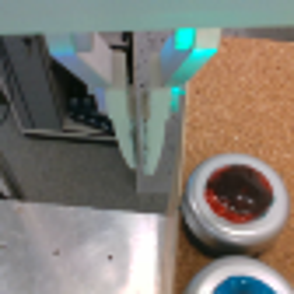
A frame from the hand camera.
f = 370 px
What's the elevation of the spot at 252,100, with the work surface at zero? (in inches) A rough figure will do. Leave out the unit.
0
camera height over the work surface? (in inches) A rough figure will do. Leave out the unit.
10
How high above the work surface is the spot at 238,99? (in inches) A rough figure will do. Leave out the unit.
0
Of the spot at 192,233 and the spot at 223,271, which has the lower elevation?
spot at 192,233
